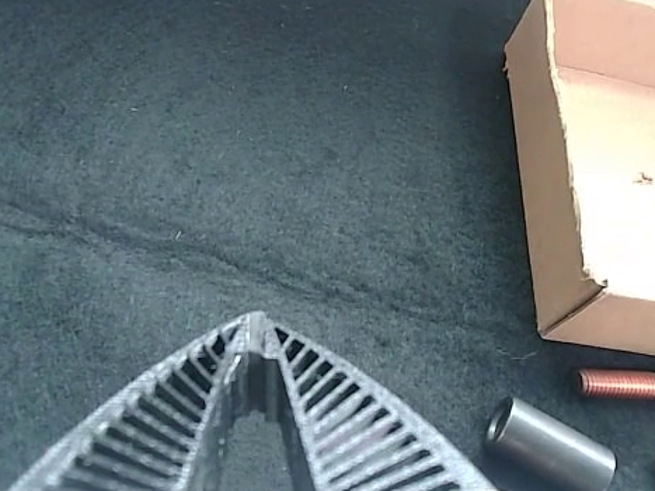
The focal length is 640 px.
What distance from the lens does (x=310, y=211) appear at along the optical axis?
0.677 feet

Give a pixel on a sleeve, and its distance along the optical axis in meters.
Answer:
(551, 445), 0.168 meters

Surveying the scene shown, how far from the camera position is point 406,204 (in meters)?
0.218

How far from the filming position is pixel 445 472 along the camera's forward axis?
0.088 m

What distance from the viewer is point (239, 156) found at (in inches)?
8.28

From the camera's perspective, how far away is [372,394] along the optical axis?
10.3 cm

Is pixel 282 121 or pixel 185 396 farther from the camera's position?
pixel 282 121

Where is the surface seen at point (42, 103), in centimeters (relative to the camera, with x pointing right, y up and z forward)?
(-9.1, 4.5, 20.2)

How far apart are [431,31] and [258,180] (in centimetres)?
11.4

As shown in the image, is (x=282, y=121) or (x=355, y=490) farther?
(x=282, y=121)

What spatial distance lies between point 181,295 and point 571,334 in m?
0.119

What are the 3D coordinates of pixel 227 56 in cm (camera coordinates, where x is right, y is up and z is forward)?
(-3.6, 6.9, 23.2)

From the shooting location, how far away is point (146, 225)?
0.189 meters

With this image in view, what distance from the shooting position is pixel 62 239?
0.180 meters

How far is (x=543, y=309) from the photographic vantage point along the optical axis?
0.203 m

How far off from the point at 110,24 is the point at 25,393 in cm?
13.4

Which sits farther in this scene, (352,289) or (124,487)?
(352,289)

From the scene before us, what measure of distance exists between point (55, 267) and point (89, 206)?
0.070 feet
